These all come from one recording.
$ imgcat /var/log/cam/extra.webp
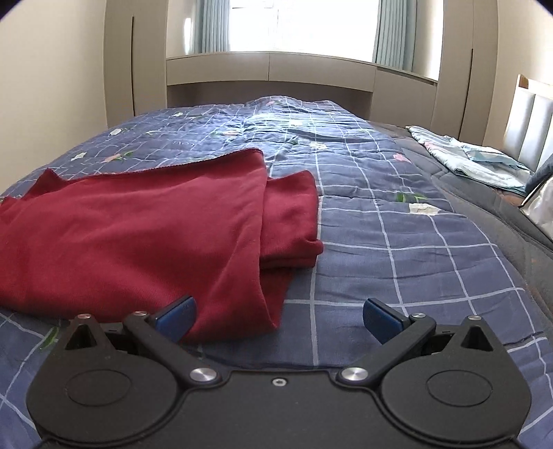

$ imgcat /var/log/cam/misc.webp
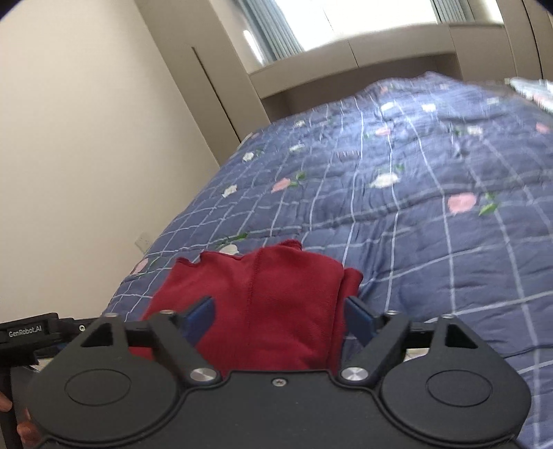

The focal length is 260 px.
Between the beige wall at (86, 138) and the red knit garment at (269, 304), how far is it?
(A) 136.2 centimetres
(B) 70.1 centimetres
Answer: (A) 136.2 centimetres
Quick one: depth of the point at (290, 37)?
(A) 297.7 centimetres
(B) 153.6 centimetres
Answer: (B) 153.6 centimetres
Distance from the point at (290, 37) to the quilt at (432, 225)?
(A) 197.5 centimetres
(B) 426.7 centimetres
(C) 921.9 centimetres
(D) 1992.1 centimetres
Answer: (A) 197.5 centimetres
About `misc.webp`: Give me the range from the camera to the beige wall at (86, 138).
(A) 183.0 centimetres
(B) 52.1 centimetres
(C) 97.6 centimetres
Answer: (C) 97.6 centimetres
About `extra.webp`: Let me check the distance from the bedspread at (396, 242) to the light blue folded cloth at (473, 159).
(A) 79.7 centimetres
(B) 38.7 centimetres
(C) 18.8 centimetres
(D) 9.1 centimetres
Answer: (A) 79.7 centimetres
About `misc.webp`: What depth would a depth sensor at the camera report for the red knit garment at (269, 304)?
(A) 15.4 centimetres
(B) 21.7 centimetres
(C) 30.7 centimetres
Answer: (B) 21.7 centimetres
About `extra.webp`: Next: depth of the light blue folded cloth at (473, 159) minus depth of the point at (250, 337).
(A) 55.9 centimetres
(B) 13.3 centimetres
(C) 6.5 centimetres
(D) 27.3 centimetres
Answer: (A) 55.9 centimetres
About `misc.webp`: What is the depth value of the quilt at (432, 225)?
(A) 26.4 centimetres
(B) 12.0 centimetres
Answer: (A) 26.4 centimetres
